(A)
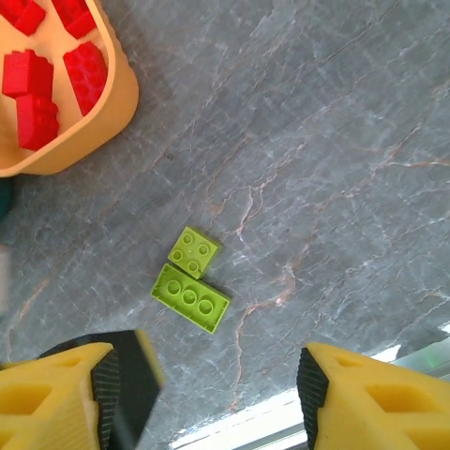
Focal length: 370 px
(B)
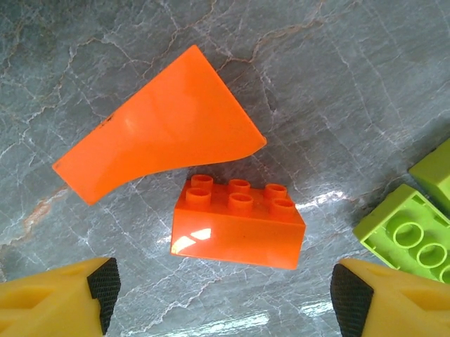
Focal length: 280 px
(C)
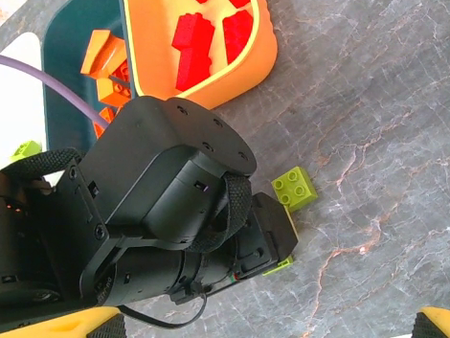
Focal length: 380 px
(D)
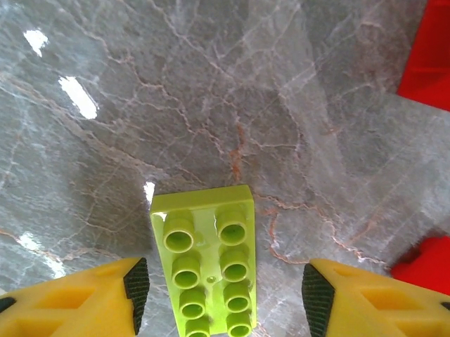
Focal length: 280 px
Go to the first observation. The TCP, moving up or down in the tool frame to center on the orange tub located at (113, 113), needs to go 22 mm up.
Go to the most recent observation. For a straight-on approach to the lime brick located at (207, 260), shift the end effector 6 mm left and 5 mm up.
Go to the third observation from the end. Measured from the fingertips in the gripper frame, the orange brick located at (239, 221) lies 5 mm right, 13 mm up and 11 mm forward.
